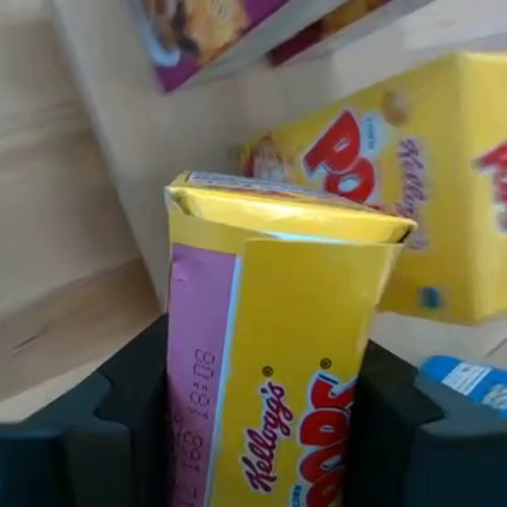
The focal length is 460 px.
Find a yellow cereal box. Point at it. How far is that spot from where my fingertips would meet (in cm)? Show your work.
Where the fingertips would meet: pixel (249, 337), depth ≈ 11.0 cm
Yellow cereal box: pixel (268, 351), depth ≈ 6.9 cm
Forward = object depth − fingertip depth = 6.9 − 11.0 = -4.1 cm
Right of the fingertips ≈ -0.1 cm
Down from the fingertips ≈ -0.5 cm
Total distance = √(forward² + right² + down²) = √((-4.1)² + (-0.1)² + (-0.5)²) = 4.1 cm
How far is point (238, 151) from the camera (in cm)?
22.7
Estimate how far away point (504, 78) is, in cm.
12.4
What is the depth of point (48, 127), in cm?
22.8
